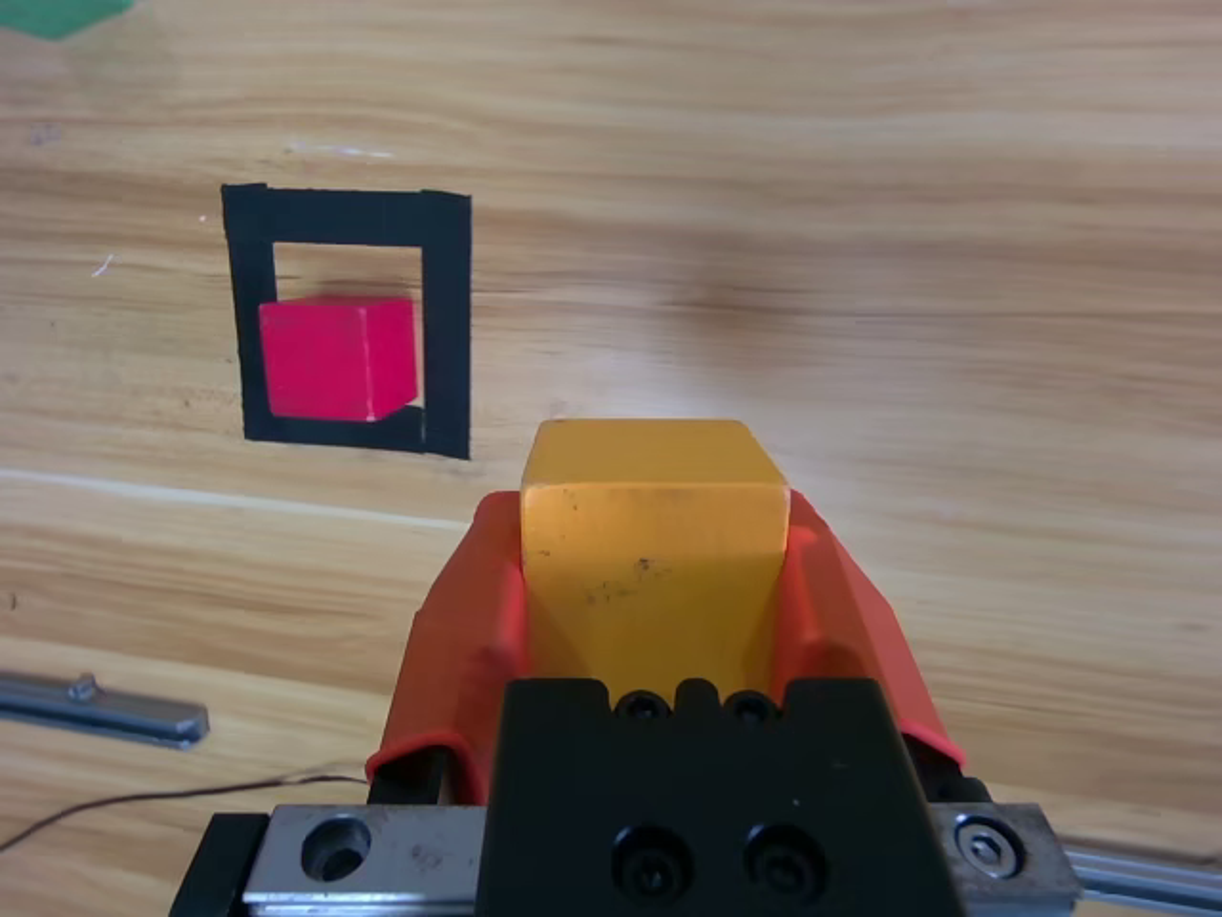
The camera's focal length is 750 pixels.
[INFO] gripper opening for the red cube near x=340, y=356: 55 mm
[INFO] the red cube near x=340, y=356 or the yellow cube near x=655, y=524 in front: the yellow cube
